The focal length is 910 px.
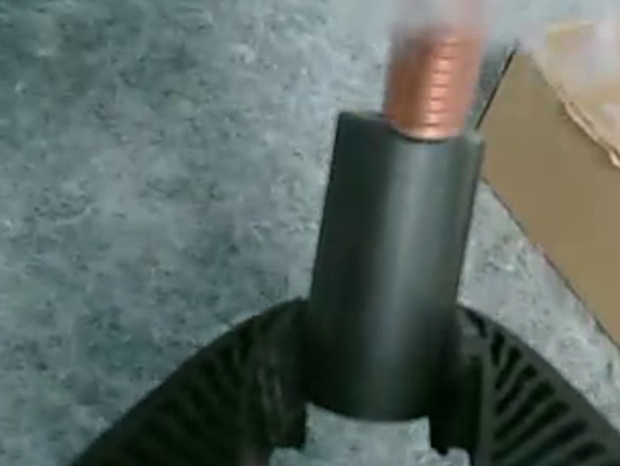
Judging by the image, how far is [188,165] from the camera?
10.44 inches

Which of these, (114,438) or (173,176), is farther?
(173,176)

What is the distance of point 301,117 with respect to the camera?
11.48 inches

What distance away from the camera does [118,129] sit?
26.6 cm

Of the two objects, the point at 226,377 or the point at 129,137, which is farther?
the point at 129,137

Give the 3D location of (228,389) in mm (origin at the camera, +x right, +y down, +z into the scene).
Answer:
(-9, 18, 108)

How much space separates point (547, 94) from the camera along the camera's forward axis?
0.248 m

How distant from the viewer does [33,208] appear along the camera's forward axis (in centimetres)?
24.3

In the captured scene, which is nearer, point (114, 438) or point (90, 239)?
point (114, 438)

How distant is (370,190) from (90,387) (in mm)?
127

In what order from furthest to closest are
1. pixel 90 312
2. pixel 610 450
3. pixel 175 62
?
1. pixel 175 62
2. pixel 90 312
3. pixel 610 450

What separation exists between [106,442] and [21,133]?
6.88 inches

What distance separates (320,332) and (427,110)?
3.1 cm

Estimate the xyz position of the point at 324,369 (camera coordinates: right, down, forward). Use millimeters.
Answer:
(2, 17, 117)

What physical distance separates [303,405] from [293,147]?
17.2 cm

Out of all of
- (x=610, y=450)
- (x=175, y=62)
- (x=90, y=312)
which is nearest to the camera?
(x=610, y=450)

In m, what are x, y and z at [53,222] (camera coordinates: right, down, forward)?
(-0.064, -0.003, 0.242)

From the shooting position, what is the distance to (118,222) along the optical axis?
247 mm

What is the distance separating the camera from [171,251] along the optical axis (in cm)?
24.6

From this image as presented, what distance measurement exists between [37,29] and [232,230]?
89mm

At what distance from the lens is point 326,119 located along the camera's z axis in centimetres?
29.4

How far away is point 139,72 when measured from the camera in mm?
283

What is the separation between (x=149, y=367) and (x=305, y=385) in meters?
0.113
